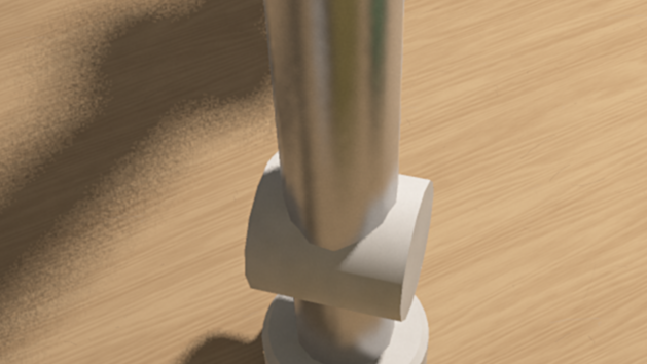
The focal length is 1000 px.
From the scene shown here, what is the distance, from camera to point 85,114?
0.736m

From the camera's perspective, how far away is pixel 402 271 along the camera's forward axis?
46.1 cm

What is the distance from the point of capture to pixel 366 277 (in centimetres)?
46.6

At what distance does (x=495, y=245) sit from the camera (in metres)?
0.642

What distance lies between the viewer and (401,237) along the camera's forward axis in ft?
1.512

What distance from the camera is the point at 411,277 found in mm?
492

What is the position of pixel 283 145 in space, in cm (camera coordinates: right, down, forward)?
(-1.7, -1.6, 43.5)

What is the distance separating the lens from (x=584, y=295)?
0.613 m

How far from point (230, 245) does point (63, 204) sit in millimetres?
122

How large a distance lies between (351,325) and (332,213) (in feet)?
0.295

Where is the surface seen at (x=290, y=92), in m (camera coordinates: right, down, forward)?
(-0.013, -0.036, 0.403)

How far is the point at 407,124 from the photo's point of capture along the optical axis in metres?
0.718

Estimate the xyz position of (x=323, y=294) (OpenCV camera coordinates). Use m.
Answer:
(0.000, 0.054, 0.481)

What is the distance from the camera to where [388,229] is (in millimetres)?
463
